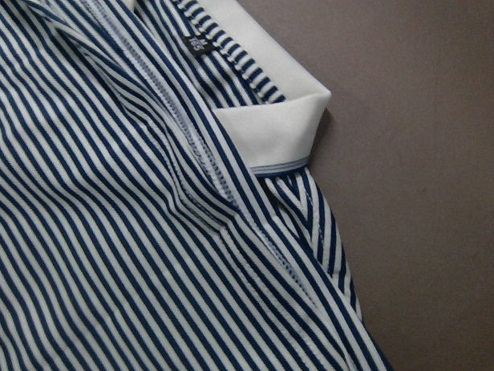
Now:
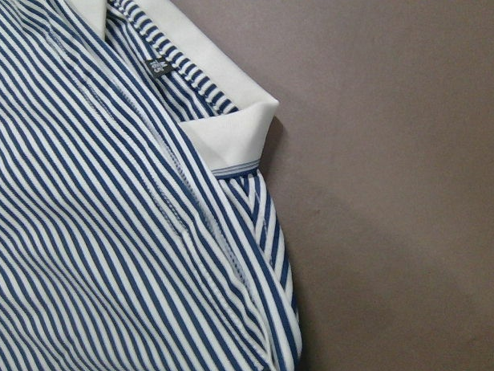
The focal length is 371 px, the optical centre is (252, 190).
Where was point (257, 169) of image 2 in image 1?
moved
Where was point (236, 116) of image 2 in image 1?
moved
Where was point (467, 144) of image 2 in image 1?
out of view
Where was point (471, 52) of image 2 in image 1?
out of view
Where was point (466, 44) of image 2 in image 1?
out of view
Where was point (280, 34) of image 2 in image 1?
out of view
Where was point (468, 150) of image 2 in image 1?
out of view
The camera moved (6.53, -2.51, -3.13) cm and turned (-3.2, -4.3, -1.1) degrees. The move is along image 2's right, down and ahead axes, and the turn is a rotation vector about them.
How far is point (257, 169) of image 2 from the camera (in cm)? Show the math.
Match in image 1: it moved, so can't triangulate
Depth by eye ≈ 22.0 cm
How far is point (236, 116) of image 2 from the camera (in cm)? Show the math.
Match in image 1: it moved, so can't triangulate
Depth by eye ≈ 21.8 cm
